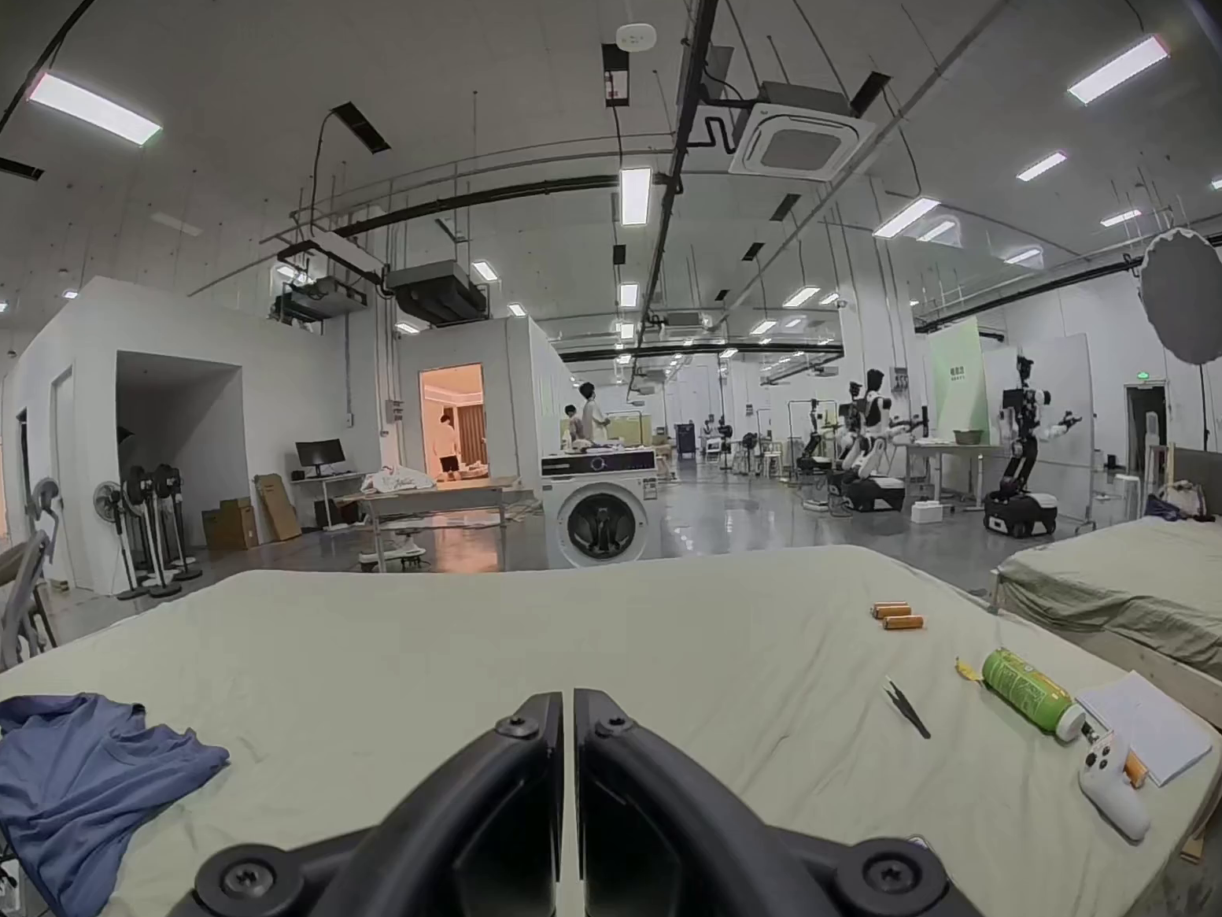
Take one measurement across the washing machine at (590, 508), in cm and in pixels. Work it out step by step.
Real span: about 56.1 cm
Endpoints: (544, 511), (654, 504)
Apparent span = sqrt((654 - 544)^2 + (511 - 504)^2) = 110 px
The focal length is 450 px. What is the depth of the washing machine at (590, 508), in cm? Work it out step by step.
Distance = focal length * real span / apparent span = 450 * 56.1 / 110 = 229.5 cm
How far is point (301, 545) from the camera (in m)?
4.85
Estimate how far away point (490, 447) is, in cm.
724.3
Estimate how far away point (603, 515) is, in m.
2.34
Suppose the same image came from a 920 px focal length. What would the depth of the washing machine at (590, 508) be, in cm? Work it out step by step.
Distance = focal length * real span / apparent span = 920 * 56.1 / 110 = 469.2 cm
